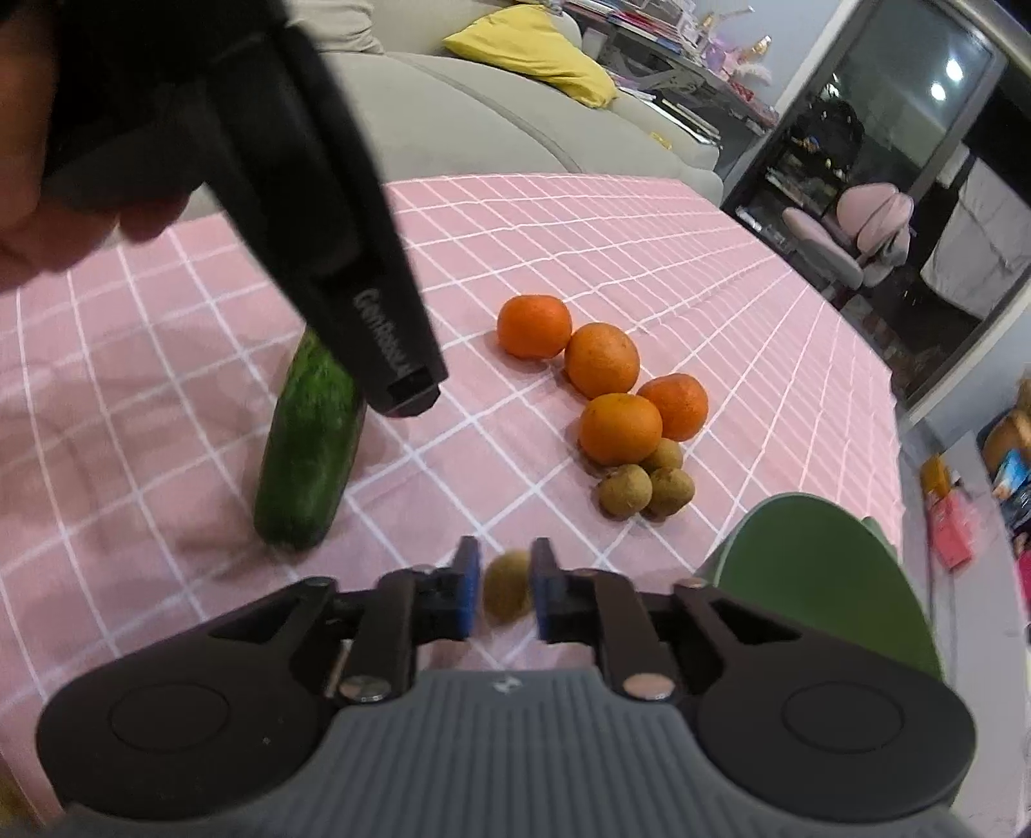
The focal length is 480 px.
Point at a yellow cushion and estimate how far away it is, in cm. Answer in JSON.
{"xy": [517, 38], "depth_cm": 95.0}
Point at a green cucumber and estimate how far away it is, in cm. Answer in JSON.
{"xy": [320, 409], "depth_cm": 16.5}
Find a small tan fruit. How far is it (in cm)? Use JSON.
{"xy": [667, 455], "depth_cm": 25.4}
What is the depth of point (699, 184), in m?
1.183
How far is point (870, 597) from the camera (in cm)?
18.9
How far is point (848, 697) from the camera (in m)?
0.044
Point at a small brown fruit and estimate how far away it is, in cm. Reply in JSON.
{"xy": [624, 493], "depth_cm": 22.8}
